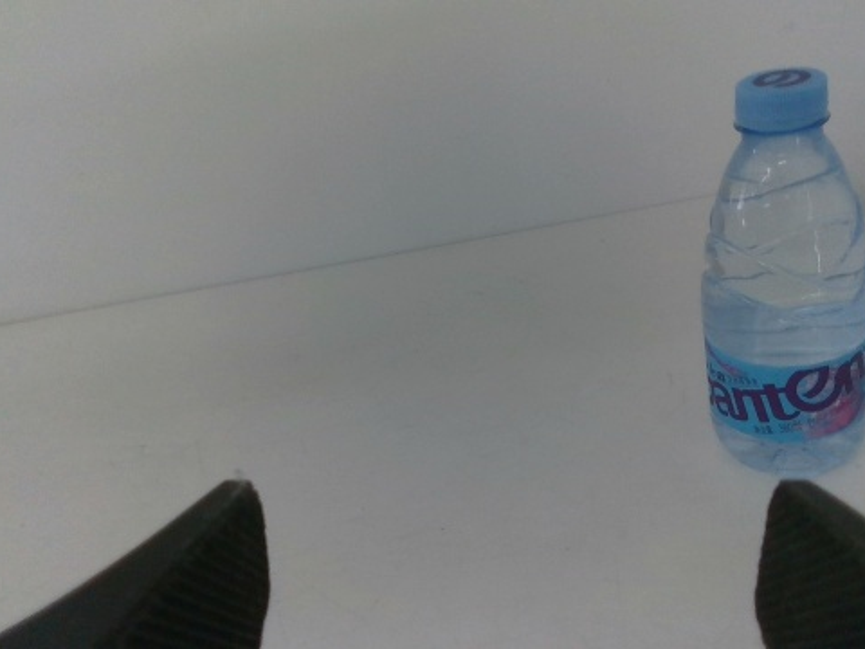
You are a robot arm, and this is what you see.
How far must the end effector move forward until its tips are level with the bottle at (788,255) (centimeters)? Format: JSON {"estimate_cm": 18.8}
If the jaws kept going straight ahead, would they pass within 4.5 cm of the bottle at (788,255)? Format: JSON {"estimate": false}
